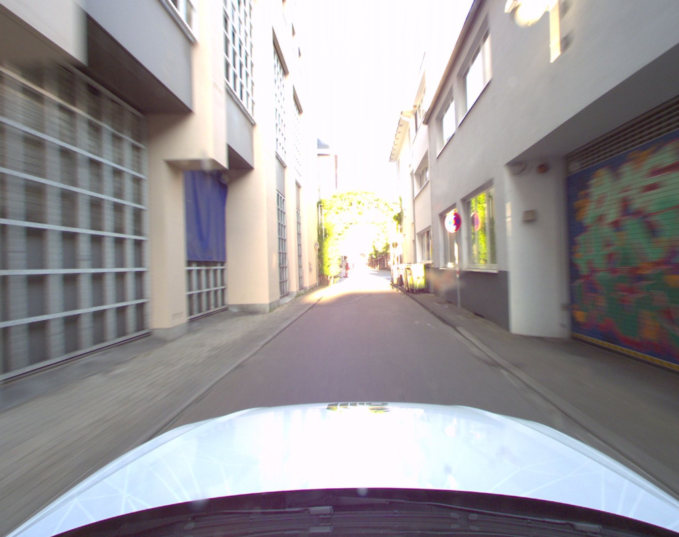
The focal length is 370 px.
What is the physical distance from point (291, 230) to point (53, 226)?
39.7ft

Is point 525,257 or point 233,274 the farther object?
point 233,274

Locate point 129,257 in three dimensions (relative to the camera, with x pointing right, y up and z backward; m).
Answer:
(-3.84, 0.21, -7.04)

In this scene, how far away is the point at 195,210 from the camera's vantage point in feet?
32.1

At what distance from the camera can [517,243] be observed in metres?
7.30

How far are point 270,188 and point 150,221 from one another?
5.49 metres

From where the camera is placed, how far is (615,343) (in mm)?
5606

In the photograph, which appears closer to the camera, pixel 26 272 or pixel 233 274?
pixel 26 272

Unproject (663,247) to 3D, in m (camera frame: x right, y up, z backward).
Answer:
(4.12, 0.27, -4.59)

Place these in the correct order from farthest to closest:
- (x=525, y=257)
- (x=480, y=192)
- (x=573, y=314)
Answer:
(x=480, y=192) > (x=525, y=257) > (x=573, y=314)

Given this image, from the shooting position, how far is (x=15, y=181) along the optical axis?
4.73 metres

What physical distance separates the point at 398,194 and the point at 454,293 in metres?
18.4

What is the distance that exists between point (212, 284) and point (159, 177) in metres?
3.95

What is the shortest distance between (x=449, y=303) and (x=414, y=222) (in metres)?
9.17

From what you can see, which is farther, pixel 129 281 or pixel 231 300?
pixel 231 300

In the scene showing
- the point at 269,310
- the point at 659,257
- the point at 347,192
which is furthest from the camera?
the point at 347,192

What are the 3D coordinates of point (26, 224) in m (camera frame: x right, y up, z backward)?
(-3.93, 0.56, -4.87)

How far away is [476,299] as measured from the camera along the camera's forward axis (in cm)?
967

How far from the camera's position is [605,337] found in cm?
583

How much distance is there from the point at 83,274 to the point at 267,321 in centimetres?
474

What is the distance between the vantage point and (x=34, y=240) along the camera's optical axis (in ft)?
16.8

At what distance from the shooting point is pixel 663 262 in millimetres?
4613

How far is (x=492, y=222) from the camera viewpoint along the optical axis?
881cm
